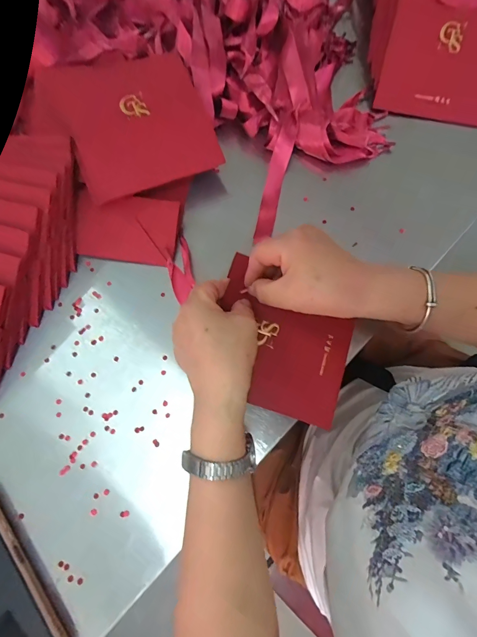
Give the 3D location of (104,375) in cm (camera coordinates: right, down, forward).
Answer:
(-13.6, 5.8, 32.8)

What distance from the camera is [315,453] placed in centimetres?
39.7

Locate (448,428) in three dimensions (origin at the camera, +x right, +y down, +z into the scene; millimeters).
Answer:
(155, 81, 237)

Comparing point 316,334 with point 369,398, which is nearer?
point 316,334

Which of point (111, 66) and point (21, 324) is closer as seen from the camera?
point (21, 324)

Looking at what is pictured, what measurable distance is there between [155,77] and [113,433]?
15.21 inches

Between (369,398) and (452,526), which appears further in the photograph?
(369,398)

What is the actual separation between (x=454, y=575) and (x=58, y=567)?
1.016 ft

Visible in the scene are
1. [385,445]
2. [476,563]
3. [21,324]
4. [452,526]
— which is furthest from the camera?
[21,324]

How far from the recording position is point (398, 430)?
0.286 m

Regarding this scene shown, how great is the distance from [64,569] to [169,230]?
335mm

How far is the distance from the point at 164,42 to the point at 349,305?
38.9 centimetres

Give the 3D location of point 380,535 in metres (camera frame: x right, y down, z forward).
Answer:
(0.093, 0.142, 0.211)

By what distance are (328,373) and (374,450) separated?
0.251 feet

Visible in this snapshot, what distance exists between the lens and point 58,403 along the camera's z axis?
321 mm

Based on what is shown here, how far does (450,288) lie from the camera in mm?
275

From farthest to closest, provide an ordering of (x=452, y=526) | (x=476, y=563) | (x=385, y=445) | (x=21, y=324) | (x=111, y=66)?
(x=111, y=66), (x=21, y=324), (x=385, y=445), (x=452, y=526), (x=476, y=563)

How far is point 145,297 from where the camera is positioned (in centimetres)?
35.0

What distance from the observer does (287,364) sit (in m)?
0.320

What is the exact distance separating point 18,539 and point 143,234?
0.312 metres

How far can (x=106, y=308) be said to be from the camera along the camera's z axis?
0.346 m

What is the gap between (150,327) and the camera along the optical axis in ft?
1.116

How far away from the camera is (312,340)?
32.6 cm
